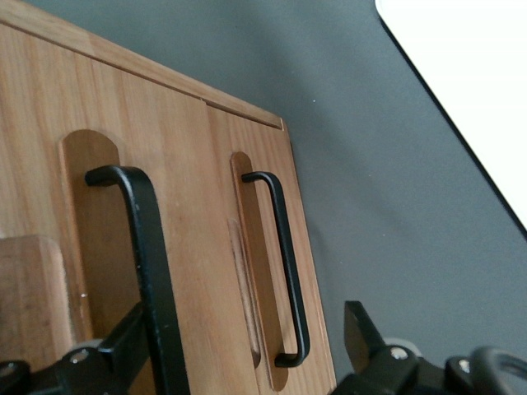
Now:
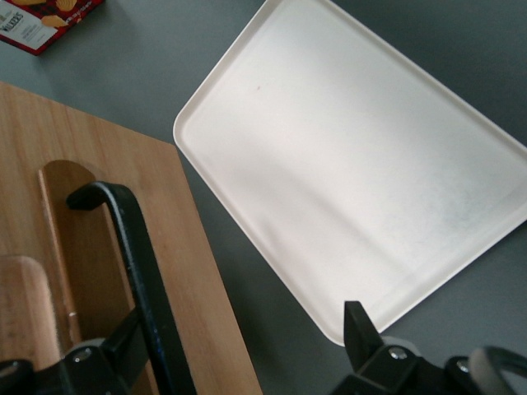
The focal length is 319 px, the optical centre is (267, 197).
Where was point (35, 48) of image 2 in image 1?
out of view
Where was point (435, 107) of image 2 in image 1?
out of view
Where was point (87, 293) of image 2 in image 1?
moved
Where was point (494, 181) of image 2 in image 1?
out of view
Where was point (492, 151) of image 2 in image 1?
out of view
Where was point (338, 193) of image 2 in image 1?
out of view
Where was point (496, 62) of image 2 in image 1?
out of view
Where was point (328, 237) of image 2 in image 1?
out of view
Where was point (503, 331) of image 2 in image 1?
out of view
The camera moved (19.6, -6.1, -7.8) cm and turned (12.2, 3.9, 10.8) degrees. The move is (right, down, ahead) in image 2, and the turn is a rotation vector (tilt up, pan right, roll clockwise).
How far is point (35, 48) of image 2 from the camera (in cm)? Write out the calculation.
In image 1: out of view, so can't triangulate
Estimated depth ≈ 59.1 cm
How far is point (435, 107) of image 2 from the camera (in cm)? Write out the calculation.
In image 1: out of view, so can't triangulate
Estimated depth ≈ 32.8 cm
